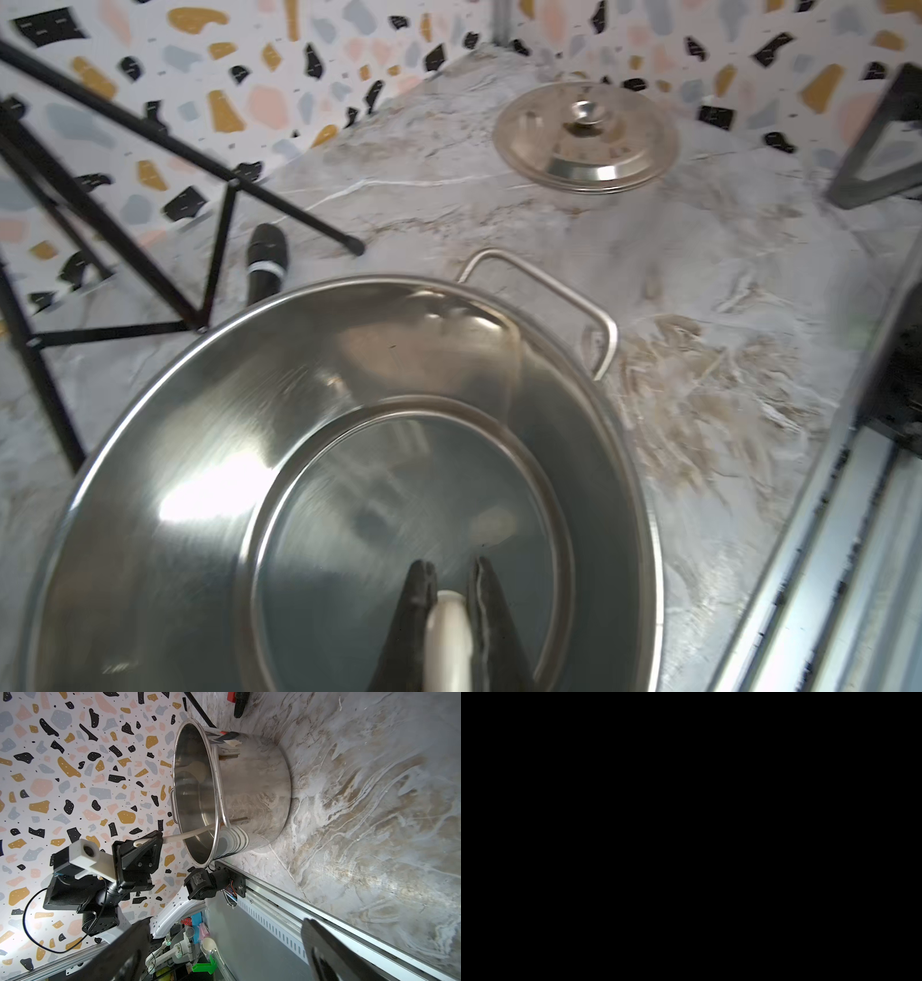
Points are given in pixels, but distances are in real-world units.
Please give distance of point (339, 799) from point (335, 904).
about 0.161 m

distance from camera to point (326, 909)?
about 0.287 m

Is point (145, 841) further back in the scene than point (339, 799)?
yes

